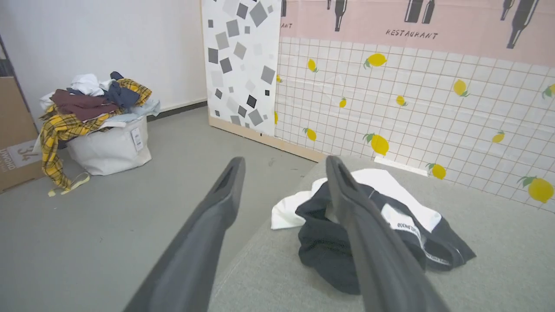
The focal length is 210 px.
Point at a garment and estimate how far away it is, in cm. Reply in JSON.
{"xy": [87, 106], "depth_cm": 88.2}
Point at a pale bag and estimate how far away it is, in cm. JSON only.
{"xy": [110, 152], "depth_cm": 98.2}
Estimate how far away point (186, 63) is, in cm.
167.8
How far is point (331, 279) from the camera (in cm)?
25.0
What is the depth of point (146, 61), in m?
1.447
